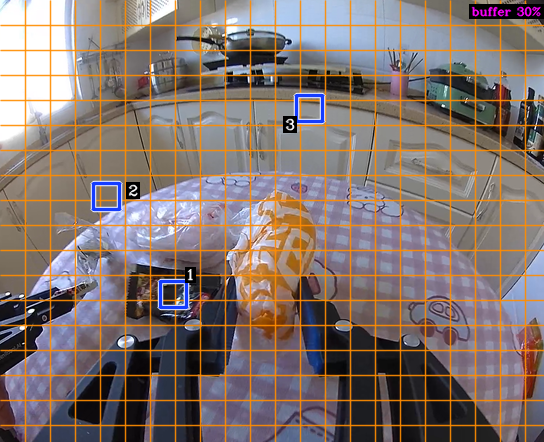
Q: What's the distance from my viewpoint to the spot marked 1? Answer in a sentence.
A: The depth of the spot marked 1 is 16.9 centimeters.
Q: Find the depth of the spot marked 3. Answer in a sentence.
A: The spot marked 3 is at a depth of 63.0 centimeters.
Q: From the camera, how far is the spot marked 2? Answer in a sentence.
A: The spot marked 2 appears at a camera distance of 103.2 centimeters.
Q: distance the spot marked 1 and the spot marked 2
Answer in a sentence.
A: From the spot marked 1 to the spot marked 2 it is 122.7 centimeters.
